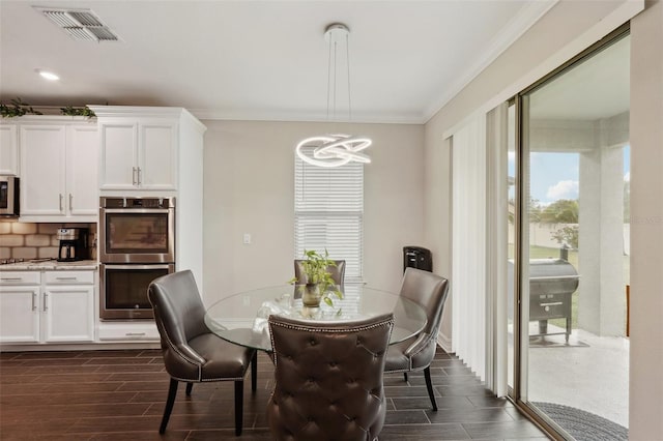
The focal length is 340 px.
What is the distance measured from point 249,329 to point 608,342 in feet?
6.56

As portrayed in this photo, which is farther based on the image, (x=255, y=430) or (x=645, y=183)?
(x=255, y=430)

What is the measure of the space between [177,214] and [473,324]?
3.05 meters

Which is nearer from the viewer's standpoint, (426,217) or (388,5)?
(388,5)

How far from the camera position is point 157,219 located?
3494 mm

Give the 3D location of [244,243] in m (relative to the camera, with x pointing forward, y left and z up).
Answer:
(4.23, 1.07, -0.29)

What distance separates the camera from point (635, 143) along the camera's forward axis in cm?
149

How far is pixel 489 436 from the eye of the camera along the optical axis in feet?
7.14

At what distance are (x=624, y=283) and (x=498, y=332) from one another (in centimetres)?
112

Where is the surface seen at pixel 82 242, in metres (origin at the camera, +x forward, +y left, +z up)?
(3.87, 2.82, -0.25)

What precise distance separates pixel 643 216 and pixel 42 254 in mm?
5232

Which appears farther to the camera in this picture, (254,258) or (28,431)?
(254,258)

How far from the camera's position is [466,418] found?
2.36 meters

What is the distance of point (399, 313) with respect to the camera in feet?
7.77

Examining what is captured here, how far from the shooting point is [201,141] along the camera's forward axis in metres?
4.14

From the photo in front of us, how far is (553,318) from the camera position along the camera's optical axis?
227 cm

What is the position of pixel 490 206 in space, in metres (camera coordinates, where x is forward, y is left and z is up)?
(2.69, -1.25, 0.11)

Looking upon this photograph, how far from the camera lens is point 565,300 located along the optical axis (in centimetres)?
216

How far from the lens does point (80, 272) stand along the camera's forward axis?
348cm

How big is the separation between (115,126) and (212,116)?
106 centimetres

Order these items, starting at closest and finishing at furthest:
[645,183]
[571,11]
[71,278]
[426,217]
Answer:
[645,183] < [571,11] < [71,278] < [426,217]

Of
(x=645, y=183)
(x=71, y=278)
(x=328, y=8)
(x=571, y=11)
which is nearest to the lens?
(x=645, y=183)

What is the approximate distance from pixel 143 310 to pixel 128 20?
2631mm
